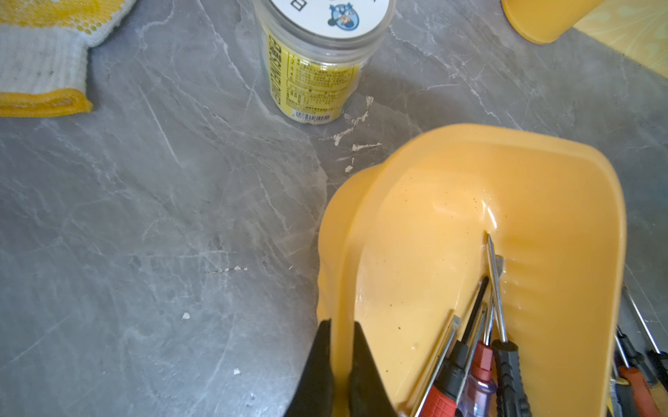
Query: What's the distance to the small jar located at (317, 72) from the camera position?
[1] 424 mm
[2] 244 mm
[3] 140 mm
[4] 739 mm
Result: [3]
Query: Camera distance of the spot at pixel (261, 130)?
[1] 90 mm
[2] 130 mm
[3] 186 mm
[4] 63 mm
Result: [3]
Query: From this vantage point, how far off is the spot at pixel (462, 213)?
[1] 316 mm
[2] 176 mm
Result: [2]
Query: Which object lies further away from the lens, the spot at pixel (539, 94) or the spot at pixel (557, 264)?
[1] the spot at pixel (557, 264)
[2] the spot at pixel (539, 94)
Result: [2]
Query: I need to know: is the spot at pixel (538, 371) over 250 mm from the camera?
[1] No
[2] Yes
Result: [1]
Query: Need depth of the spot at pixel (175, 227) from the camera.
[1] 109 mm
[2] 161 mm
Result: [2]
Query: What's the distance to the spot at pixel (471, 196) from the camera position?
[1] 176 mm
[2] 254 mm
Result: [1]
